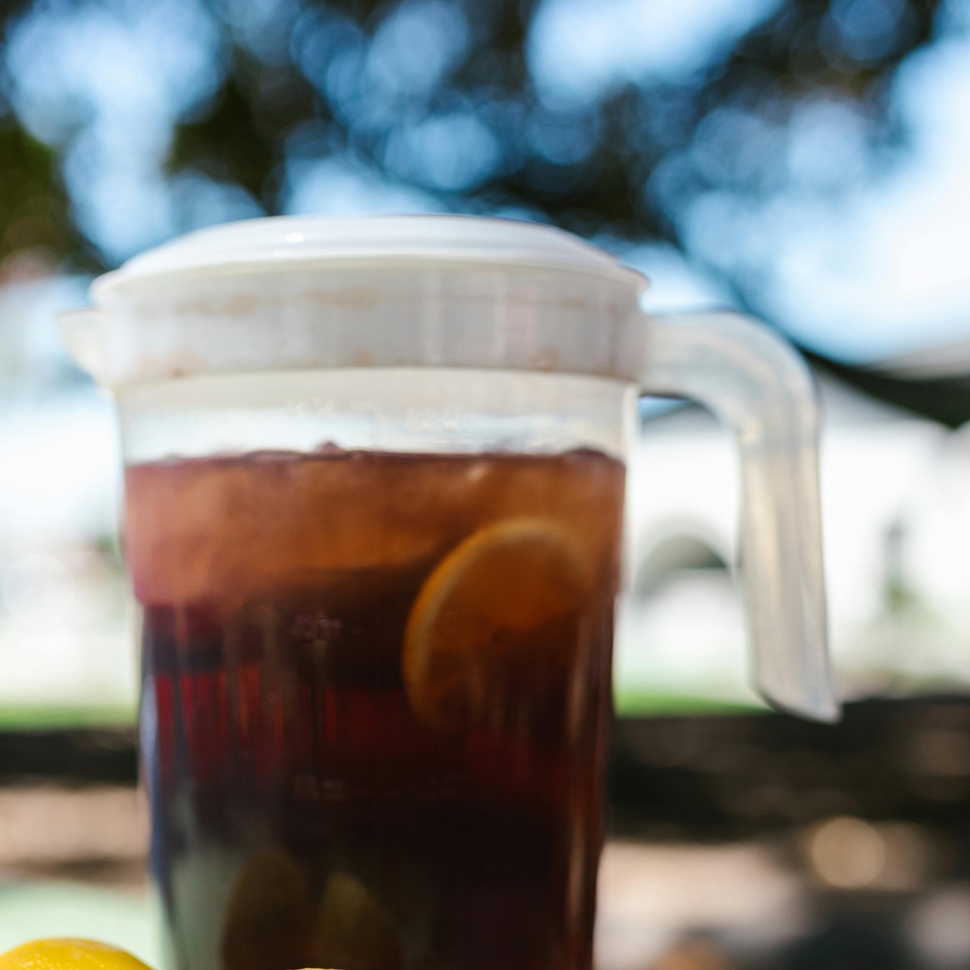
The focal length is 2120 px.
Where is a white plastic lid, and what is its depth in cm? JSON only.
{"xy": [361, 302], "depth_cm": 50.7}
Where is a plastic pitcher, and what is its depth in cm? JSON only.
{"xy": [415, 602], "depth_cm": 51.9}
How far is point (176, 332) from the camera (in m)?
0.527
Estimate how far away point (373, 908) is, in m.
0.521
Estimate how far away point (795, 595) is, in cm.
58.6
